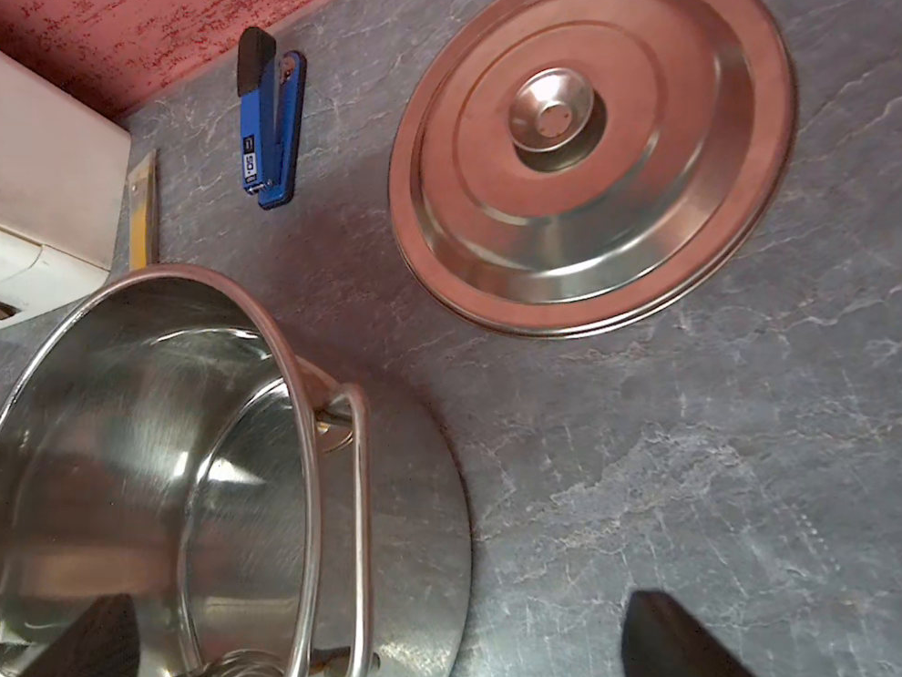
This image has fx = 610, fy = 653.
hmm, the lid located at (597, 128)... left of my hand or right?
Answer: right
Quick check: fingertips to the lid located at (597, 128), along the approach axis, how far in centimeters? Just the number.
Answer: 32.1
